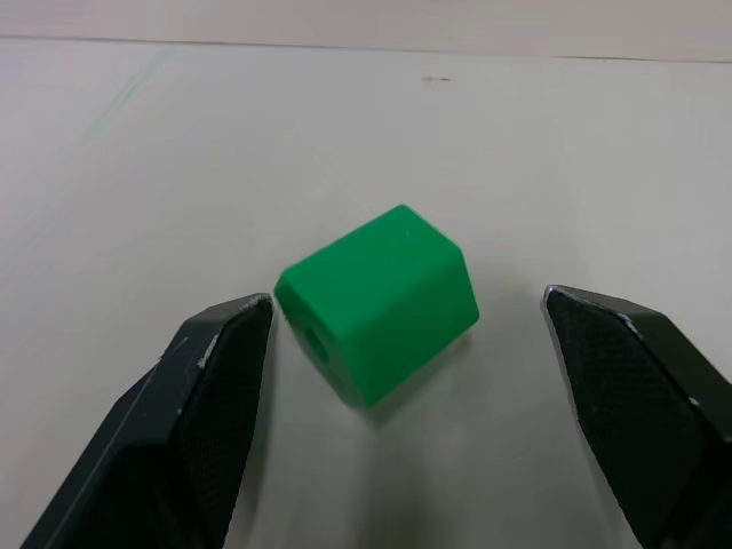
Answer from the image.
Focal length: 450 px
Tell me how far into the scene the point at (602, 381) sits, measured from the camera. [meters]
~0.076m

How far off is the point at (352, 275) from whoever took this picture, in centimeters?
~8.4cm

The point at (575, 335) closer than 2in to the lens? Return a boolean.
False

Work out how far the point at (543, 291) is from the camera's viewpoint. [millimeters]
~104mm

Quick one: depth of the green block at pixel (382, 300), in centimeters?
~8.0cm

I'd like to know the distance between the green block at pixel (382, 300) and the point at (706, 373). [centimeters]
~4.9cm

